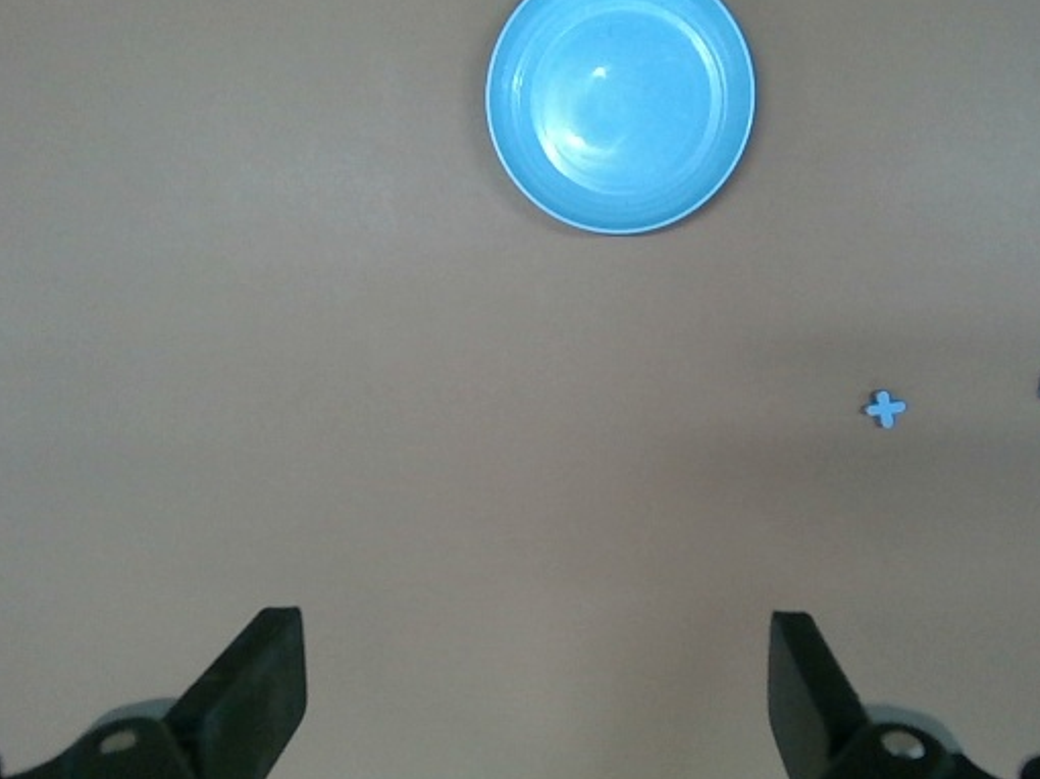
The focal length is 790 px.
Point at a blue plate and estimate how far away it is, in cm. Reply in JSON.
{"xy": [622, 78], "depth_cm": 60.1}
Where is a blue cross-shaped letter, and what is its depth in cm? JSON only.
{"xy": [886, 408], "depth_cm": 62.9}
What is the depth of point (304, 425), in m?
0.66
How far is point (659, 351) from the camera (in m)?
0.63
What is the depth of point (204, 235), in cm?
63.6
